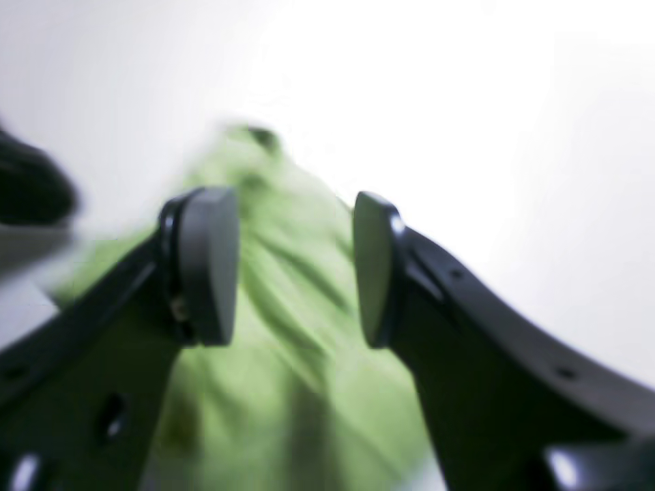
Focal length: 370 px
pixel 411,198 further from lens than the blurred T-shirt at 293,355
Yes.
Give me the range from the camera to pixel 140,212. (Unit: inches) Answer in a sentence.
Pixel 140,212 appears at a camera distance of 8.9 inches.
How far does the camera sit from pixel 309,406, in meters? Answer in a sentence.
From the lens, pixel 309,406 is about 0.195 meters away.
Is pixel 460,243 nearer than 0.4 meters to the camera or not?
Yes.
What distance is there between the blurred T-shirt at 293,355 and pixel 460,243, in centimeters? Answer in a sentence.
Measured in 3D, the distance from the blurred T-shirt at 293,355 to pixel 460,243 is 12.1 centimeters.
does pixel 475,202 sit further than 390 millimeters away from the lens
No.
